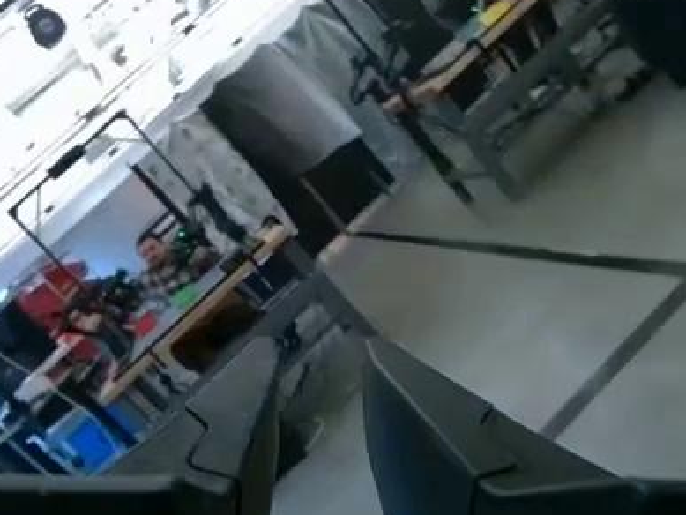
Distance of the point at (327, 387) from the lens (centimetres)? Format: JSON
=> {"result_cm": 325}
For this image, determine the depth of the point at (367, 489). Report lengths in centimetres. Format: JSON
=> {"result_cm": 231}
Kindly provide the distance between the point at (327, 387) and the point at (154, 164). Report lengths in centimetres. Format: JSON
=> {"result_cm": 192}
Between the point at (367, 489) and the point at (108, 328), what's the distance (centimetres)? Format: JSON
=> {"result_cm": 183}
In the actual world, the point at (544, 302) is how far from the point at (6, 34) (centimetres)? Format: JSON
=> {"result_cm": 447}
